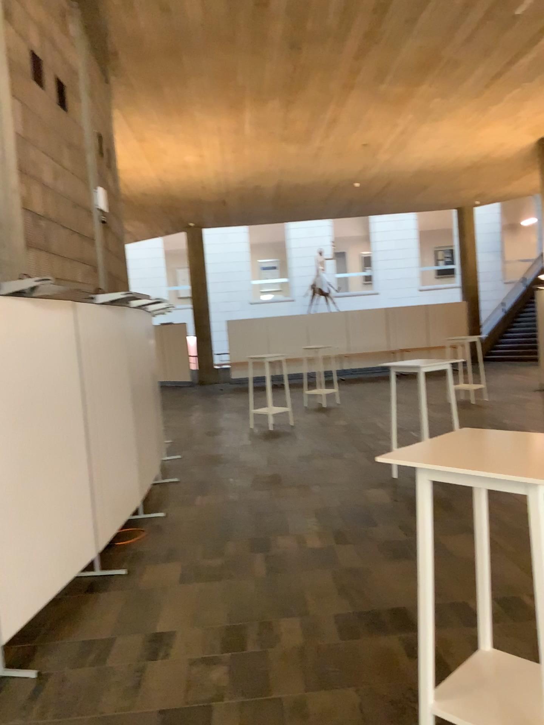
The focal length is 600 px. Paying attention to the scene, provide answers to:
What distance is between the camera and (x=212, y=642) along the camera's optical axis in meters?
3.16

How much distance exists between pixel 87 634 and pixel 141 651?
41cm

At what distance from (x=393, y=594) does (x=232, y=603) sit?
3.12ft

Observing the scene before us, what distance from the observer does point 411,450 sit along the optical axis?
2.04m

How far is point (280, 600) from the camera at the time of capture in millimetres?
3572

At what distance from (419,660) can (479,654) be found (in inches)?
18.0

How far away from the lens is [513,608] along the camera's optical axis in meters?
3.21

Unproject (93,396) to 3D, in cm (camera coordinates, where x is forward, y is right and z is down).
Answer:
(445, -131, 31)

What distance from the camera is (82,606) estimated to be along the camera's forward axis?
3.68 m

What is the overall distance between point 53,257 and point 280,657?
127 inches

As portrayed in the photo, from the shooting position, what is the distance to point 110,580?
13.3ft

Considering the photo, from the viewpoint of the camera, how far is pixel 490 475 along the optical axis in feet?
5.92

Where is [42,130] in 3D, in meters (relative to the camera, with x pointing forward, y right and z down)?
(4.47, -1.70, -1.67)

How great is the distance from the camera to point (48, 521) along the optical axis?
11.7 feet

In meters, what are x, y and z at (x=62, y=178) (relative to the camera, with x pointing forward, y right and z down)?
(4.90, -1.70, -1.43)

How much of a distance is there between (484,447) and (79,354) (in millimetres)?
3029

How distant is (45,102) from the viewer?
4.55 meters
